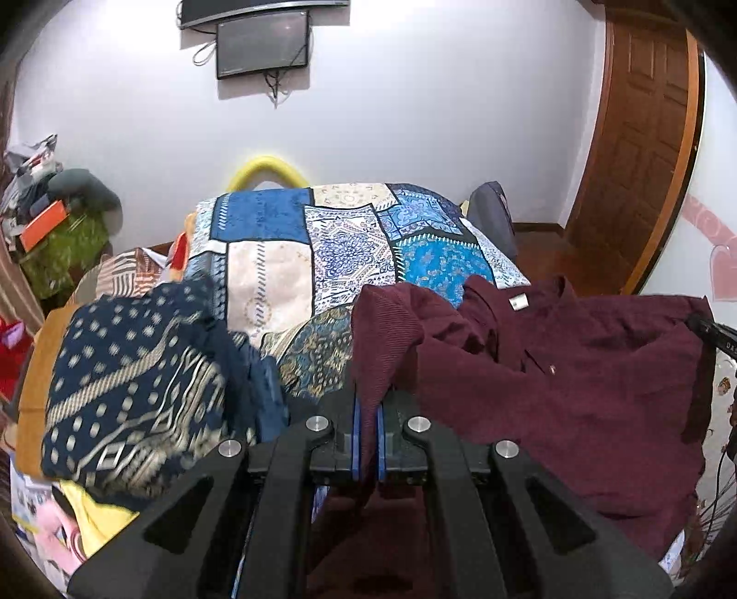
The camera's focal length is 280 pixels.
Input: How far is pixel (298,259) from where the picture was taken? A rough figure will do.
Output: The camera is separated from pixel (298,259) by 20 inches.
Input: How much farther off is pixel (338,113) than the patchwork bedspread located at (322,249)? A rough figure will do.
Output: Relative to the camera, pixel (338,113) is deeper than the patchwork bedspread located at (322,249) by 19 inches.
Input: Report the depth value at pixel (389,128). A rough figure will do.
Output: Seen from the camera, pixel (389,128) lies at a depth of 45 inches.
